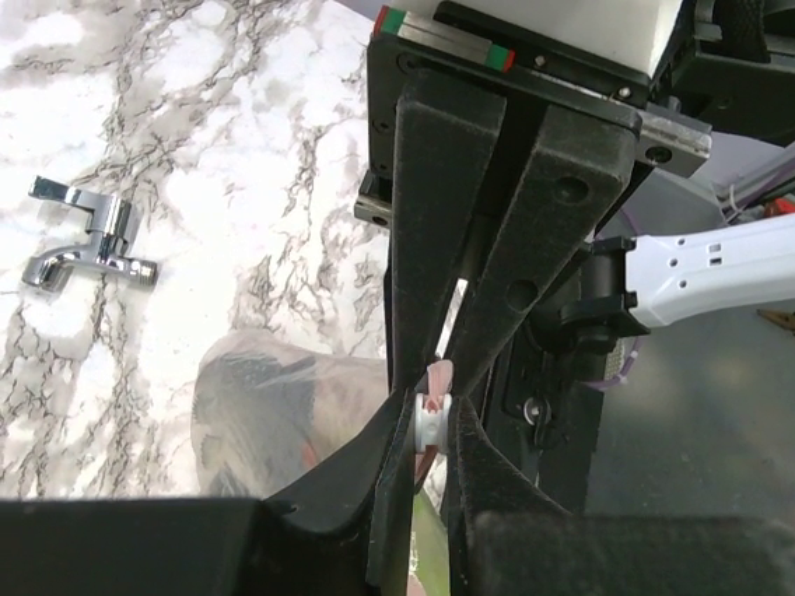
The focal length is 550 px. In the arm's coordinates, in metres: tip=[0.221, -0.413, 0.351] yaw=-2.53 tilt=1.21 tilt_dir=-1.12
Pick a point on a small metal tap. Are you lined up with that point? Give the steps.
Small metal tap: at (114, 223)
Where the gripper would land, going straight down: (283, 479)
Offset right in the image ≈ -0.143 m
Offset up in the image ≈ 0.182 m
Image right, in the arm's axes = (cos(yaw), sin(yaw)) = (cos(-2.53), sin(-2.53)) = (-0.819, -0.574)
Image up, in the arm's axes = (-sin(yaw), cos(yaw)) = (0.574, -0.819)
Move = offset right × image right + offset up × image up = -0.143 × (-0.819, -0.574) + 0.182 × (0.574, -0.819) = (0.222, -0.067) m
Goal = tip + move = (0.221, -0.413) + (0.222, -0.067) = (0.443, -0.480) m
Length of the move = √(0.222² + (-0.067)²) = 0.232 m
Lined up (within 0.02 m)? 0.232 ≥ 0.02, so no
